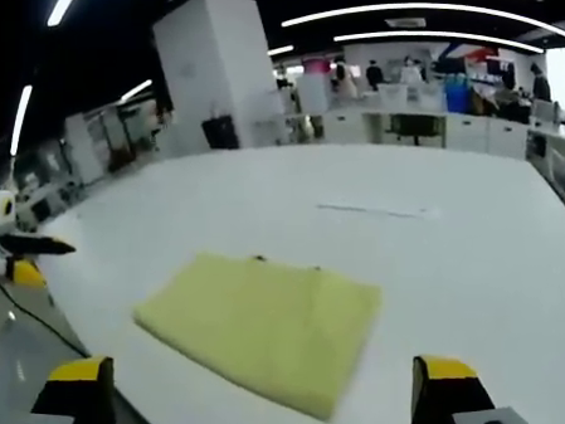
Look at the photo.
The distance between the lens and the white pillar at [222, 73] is 107.5 in.
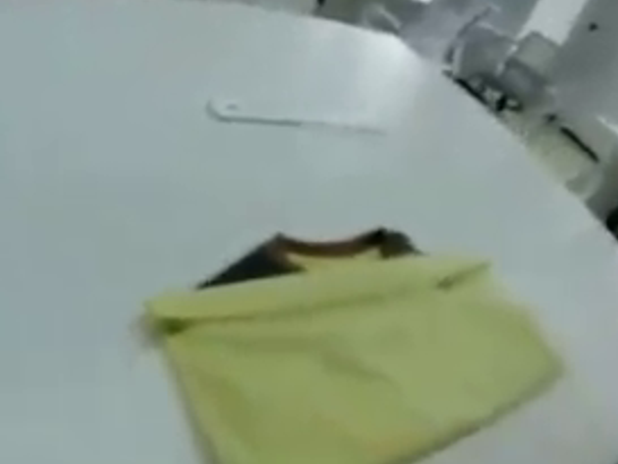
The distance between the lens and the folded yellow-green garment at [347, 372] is 14.1 in.
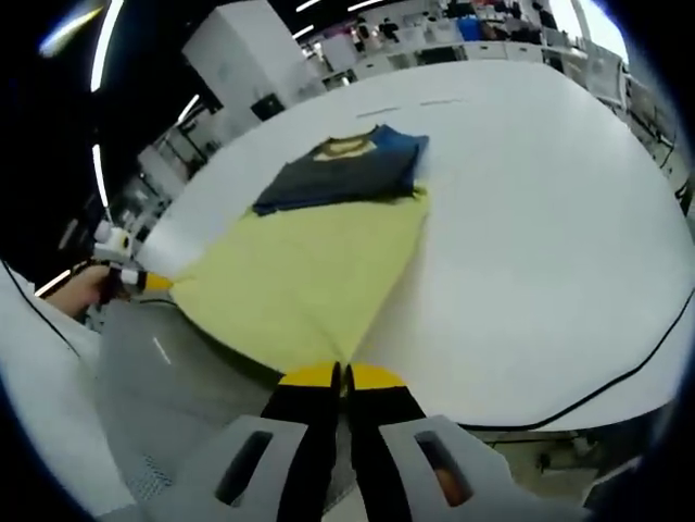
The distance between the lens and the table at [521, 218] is 7.0 in.
